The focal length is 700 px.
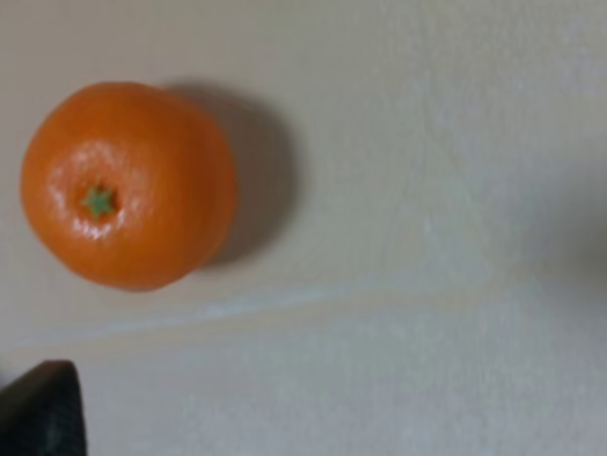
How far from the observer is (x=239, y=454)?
1.032 feet

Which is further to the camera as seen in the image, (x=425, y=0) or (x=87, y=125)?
(x=425, y=0)

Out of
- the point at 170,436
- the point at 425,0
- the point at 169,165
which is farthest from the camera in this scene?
the point at 170,436

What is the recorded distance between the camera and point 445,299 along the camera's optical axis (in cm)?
29.5

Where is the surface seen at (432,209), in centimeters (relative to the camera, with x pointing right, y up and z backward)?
(5.3, 0.8, -29.0)

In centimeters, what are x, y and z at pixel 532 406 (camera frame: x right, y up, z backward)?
(9.7, -7.5, -29.7)

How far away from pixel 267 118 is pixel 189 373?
0.12 m

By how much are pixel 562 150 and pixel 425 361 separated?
0.341 ft

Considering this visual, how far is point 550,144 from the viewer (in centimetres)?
28.1

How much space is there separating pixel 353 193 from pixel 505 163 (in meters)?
0.06

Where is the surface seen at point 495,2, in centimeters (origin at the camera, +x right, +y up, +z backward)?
(7.5, 8.8, -27.6)

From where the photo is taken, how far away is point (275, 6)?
0.28m

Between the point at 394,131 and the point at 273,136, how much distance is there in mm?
50

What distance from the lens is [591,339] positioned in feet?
0.95

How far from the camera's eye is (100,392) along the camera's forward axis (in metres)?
0.32

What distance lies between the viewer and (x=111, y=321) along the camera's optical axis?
0.31 meters

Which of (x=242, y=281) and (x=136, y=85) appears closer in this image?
(x=136, y=85)

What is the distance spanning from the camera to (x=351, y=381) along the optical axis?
304 mm

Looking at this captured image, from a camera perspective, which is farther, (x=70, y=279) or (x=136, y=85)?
(x=70, y=279)

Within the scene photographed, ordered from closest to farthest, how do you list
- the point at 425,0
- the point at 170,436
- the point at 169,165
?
the point at 169,165 < the point at 425,0 < the point at 170,436

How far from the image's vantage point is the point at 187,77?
293 mm

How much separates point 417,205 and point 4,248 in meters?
0.18

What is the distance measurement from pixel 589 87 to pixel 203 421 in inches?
8.42
